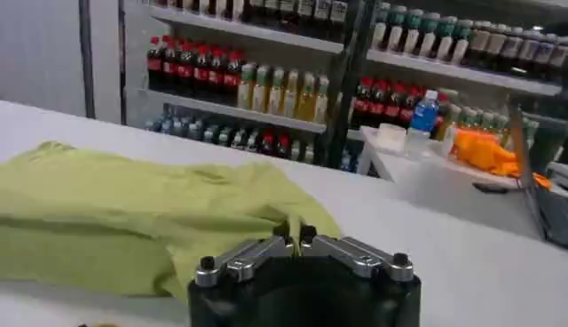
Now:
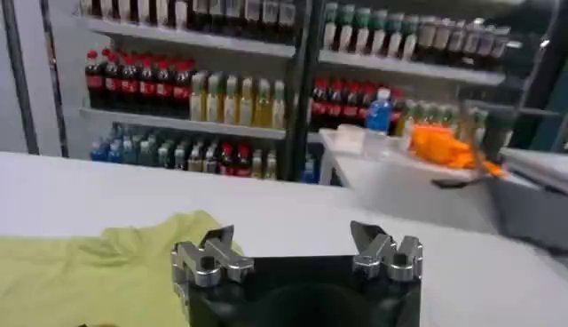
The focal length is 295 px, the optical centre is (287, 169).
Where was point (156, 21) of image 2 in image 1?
[215, 12]
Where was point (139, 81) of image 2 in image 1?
[194, 67]
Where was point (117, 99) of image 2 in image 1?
[173, 82]
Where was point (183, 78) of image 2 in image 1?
[234, 67]
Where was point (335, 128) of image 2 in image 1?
[377, 126]
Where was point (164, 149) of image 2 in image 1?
[209, 133]
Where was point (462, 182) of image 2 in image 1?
[505, 189]
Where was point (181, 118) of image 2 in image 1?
[228, 105]
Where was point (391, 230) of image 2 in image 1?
[432, 223]
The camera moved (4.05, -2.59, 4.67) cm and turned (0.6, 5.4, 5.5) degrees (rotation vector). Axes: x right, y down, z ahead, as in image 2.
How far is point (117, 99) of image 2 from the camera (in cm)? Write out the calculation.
Match in image 1: (173, 82)
Lens distortion: small
Without the rotation = (173, 82) rotated by (-0.6, -5.4, -5.5) degrees = (132, 95)
Disparity in x = 132 - 117 = 15 px
Pixels from centre = 132 - 287 = -155 px
Depth = (focal length * move right - pixels from centre * move ahead) / disparity = (295 * 4.05 - (-155) * 4.67) / 15 = (1194.75 - (-723.85)) / 15 = 1918.6 / 15 = 127.9 cm
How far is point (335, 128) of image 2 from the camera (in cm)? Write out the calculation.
Match in image 1: (377, 126)
Lens distortion: small
Without the rotation = (377, 126) rotated by (-0.6, -5.4, -5.5) degrees = (343, 123)
Disparity in x = 343 - 335 = 8 px, too small to triangulate
Depth by eye: about 137.8 cm
